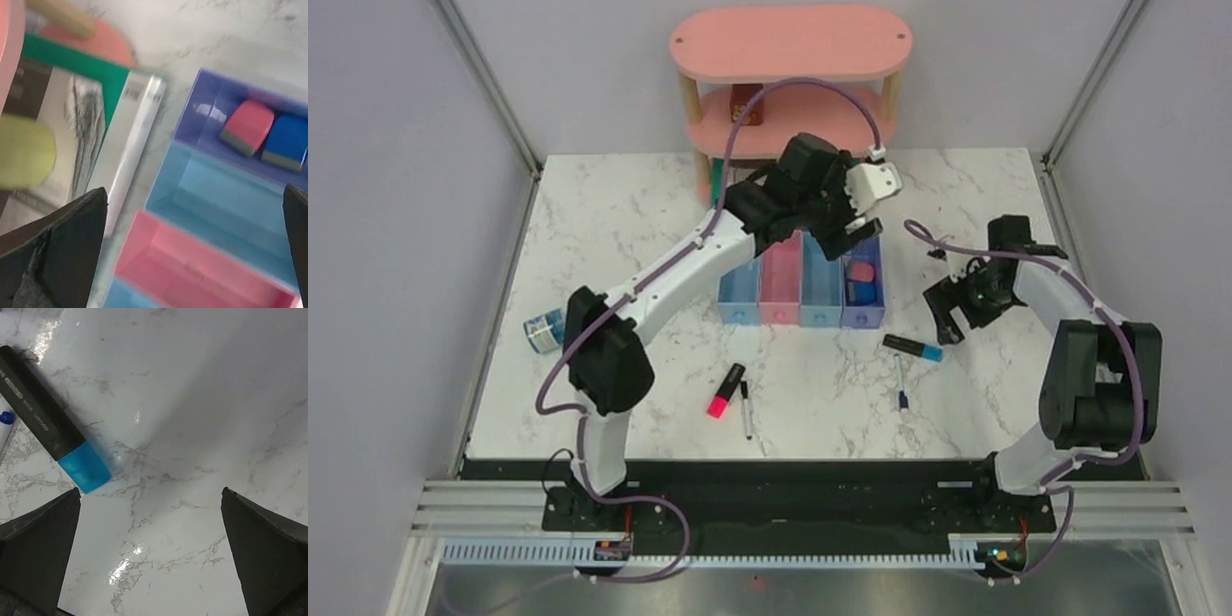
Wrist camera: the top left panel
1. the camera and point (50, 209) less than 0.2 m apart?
Nope.
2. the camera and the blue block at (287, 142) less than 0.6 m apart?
Yep.
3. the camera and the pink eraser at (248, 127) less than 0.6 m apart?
Yep.
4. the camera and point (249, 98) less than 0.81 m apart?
Yep.
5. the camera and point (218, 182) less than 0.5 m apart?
Yep.
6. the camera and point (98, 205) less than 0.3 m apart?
Yep.
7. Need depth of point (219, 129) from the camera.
I'd say 0.369 m.
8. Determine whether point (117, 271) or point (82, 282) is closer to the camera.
Point (82, 282) is nearer.
